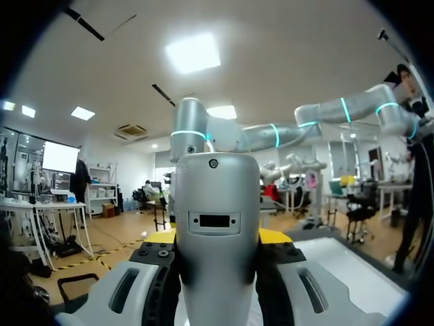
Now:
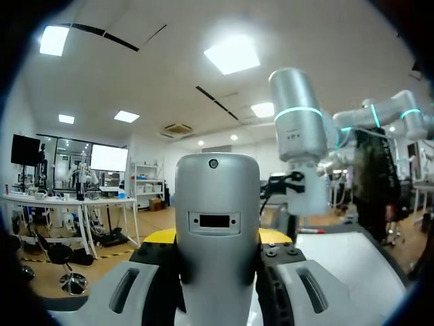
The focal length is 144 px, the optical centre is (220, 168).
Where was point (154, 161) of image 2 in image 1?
[107, 164]
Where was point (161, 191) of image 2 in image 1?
[114, 196]
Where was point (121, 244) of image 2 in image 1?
[75, 254]
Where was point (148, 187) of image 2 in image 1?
[101, 191]
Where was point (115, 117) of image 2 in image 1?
[72, 114]
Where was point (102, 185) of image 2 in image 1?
[53, 187]
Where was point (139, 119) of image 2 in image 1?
[94, 117]
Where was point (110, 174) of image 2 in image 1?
[60, 176]
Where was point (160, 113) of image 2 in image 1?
[115, 112]
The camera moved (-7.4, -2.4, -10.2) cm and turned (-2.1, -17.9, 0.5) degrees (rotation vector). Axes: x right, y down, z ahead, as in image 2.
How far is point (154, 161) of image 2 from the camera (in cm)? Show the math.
Match in image 1: (107, 164)
Lens distortion: too large to triangulate
Estimated depth ~ 482.6 cm
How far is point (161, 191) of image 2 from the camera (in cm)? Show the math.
Match in image 1: (114, 196)
Lens distortion: too large to triangulate
Estimated depth ~ 476.1 cm
